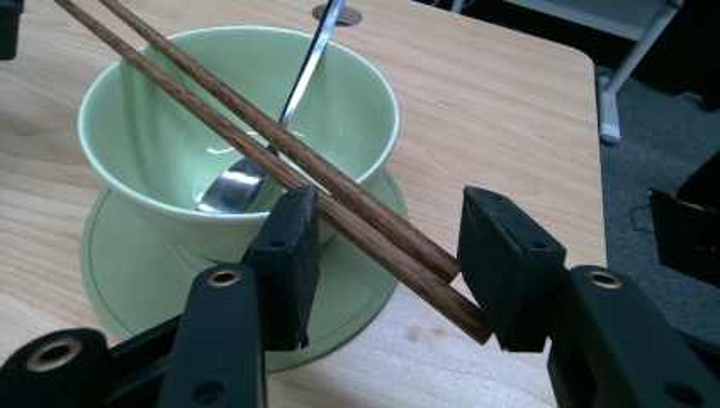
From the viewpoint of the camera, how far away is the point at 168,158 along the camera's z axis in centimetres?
17.9

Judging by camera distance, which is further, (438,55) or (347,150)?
(438,55)

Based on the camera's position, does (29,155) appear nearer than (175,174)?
No

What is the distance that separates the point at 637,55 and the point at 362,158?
174.6cm

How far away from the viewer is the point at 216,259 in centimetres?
14.6

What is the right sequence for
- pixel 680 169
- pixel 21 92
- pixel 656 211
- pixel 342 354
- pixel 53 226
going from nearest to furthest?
pixel 342 354
pixel 53 226
pixel 21 92
pixel 656 211
pixel 680 169

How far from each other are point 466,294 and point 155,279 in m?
0.144

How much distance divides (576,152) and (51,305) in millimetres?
319

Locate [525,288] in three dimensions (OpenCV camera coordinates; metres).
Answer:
(0.033, 0.016, 0.072)

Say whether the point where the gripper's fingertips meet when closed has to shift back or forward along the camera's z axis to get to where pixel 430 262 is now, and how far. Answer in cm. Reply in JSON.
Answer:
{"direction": "back", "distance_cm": 1.8}

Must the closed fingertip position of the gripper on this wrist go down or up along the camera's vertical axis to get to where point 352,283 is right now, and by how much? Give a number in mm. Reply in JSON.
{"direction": "down", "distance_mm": 28}

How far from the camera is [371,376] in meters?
0.152

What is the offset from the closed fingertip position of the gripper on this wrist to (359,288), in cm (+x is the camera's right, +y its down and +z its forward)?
(-0.9, 3.0, 5.9)

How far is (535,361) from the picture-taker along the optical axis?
0.164 m

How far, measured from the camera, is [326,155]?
0.206 metres

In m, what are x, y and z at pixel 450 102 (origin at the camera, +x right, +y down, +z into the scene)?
(0.072, -0.079, 0.285)

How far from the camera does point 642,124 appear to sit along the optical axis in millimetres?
1478

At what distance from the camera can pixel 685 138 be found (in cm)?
145.2

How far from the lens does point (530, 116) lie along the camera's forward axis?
0.940 feet

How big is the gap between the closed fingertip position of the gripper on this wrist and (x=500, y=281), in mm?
41

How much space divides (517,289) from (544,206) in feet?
0.575

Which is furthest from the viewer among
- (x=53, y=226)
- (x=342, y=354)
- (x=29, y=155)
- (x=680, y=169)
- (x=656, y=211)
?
(x=680, y=169)

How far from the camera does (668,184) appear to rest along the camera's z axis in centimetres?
125.9

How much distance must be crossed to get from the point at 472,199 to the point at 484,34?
0.343 m

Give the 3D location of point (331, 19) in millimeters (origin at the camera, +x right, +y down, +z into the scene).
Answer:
(-13, -93, 183)

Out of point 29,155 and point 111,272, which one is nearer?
point 111,272

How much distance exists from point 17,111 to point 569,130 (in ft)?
1.235
